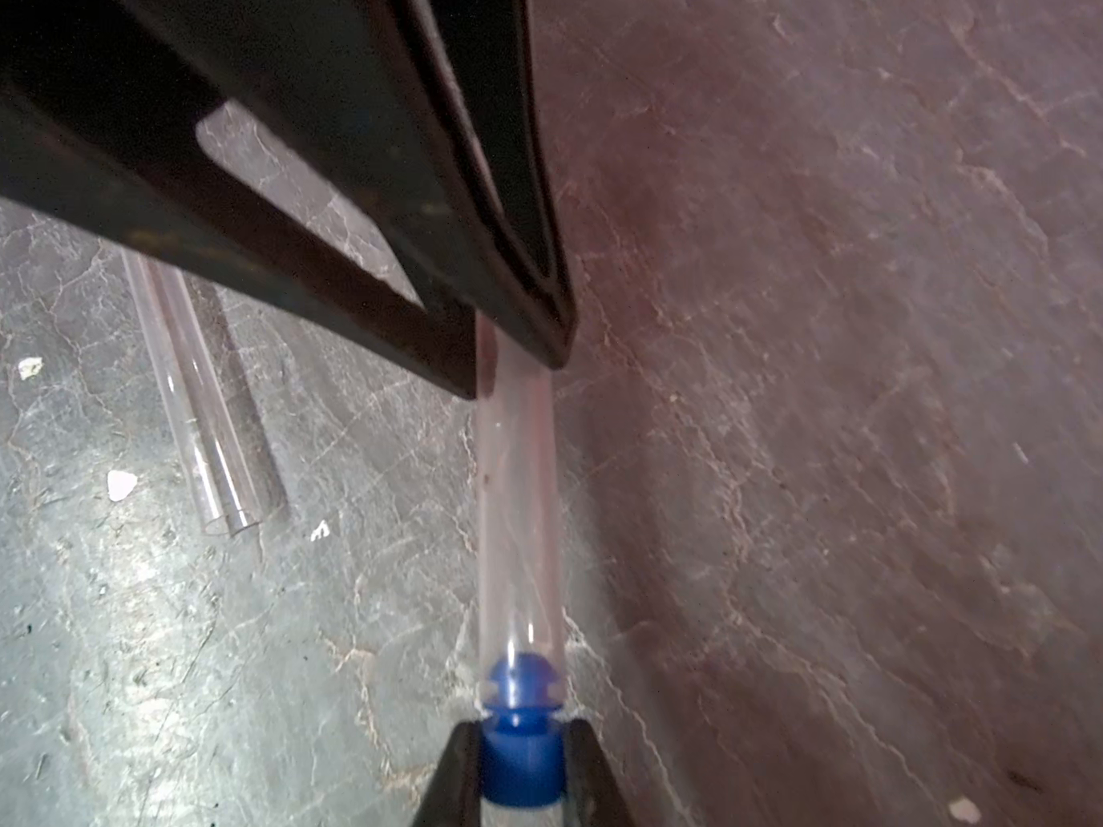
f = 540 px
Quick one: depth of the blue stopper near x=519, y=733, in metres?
0.089 m
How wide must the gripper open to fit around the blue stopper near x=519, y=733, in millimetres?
13 mm
